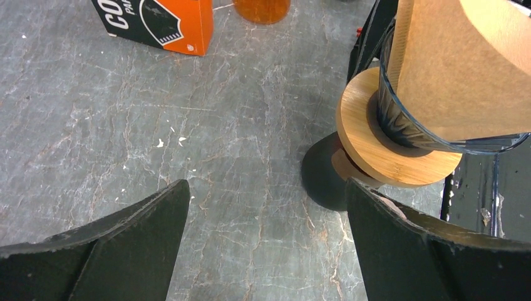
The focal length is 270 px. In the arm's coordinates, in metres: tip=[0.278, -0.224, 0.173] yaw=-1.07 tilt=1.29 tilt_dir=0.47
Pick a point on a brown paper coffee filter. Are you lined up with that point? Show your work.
Brown paper coffee filter: at (463, 90)
Going straight down, the gripper lands at: (253, 226)
Offset right in the picture ~ 0.084 m
Offset up in the picture ~ 0.030 m
Picture right, in the arm's axes = (cos(yaw), sin(yaw)) = (cos(-1.07), sin(-1.07)) = (0.480, -0.877)
Picture up, in the arm's axes = (-sin(yaw), cos(yaw)) = (0.877, 0.480)
Move = offset right * picture right + offset up * picture up = 0.084 * (0.480, -0.877) + 0.030 * (0.877, 0.480) = (0.067, -0.059) m
Target = tip + move = (0.278, -0.224) + (0.067, -0.059) = (0.345, -0.283) m
Length of the move = sqrt(0.067**2 + (-0.059)**2) = 0.089 m
Lined up (within 0.02 m)? 0.089 >= 0.02, so no
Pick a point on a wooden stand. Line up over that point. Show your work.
Wooden stand: at (401, 166)
Going straight down, the gripper lands at: (253, 226)
Offset right in the picture ~ 0.097 m
Offset up in the picture ~ 0.022 m
Picture right, in the arm's axes = (cos(yaw), sin(yaw)) = (cos(-1.07), sin(-1.07)) = (0.480, -0.877)
Picture up, in the arm's axes = (-sin(yaw), cos(yaw)) = (0.877, 0.480)
Move = offset right * picture right + offset up * picture up = 0.097 * (0.480, -0.877) + 0.022 * (0.877, 0.480) = (0.066, -0.075) m
Target = tip + move = (0.278, -0.224) + (0.066, -0.075) = (0.344, -0.299) m
Length of the move = sqrt(0.066**2 + (-0.075)**2) = 0.100 m
Lined up already (within 0.02 m)? 0.100 >= 0.02, so no
